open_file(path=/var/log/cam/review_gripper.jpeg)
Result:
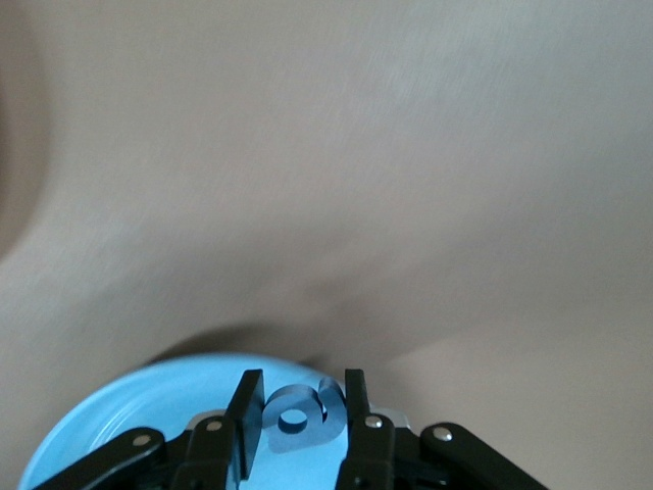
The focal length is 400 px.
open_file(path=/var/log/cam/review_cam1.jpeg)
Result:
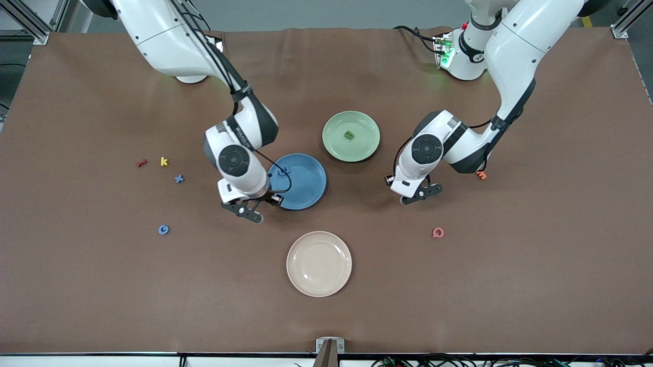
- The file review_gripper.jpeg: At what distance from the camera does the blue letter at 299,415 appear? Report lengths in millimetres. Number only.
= 161
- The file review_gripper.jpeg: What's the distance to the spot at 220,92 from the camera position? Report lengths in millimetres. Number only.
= 177
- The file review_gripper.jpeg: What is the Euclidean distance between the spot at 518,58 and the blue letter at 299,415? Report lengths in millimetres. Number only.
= 183
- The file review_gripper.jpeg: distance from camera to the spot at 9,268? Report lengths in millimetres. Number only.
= 190
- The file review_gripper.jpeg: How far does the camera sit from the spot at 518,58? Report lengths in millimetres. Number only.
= 176
